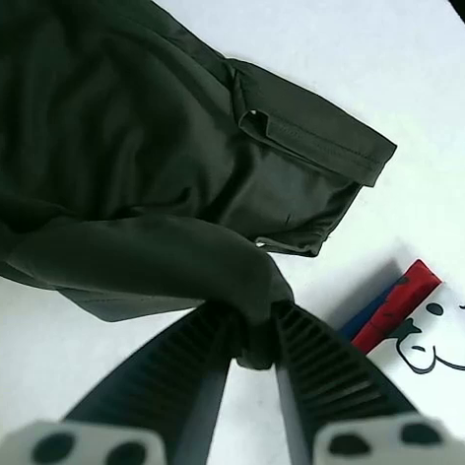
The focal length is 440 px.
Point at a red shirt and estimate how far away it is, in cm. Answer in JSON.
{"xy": [404, 300], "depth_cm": 30.7}
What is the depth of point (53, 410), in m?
0.271
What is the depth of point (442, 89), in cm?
36.7
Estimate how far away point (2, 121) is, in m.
0.256
